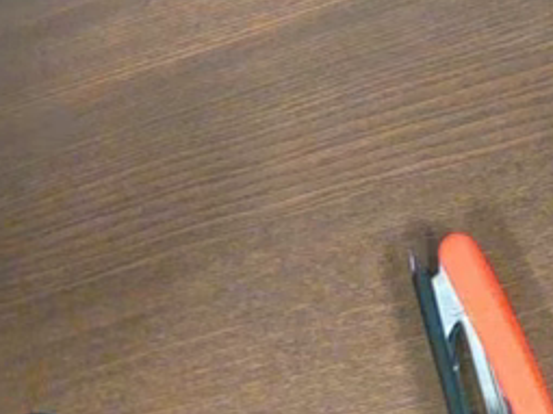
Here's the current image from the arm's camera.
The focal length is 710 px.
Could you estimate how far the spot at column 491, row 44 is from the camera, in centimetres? Roughly 32.3 cm
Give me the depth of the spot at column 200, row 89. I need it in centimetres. Roughly 38.5 cm
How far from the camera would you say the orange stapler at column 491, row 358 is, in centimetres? Roughly 26.2 cm
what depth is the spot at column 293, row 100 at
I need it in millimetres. Roughly 360 mm
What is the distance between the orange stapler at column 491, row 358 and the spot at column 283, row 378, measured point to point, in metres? Roughly 0.099 m
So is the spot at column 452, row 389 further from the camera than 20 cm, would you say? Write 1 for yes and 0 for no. 1
